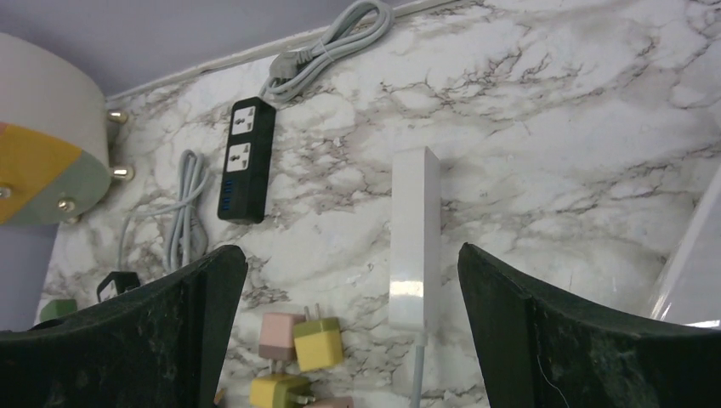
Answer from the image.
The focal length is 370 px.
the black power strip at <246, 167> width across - 2.2 inches
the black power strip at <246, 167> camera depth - 17.5 inches
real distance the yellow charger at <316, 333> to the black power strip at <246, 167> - 8.4 inches
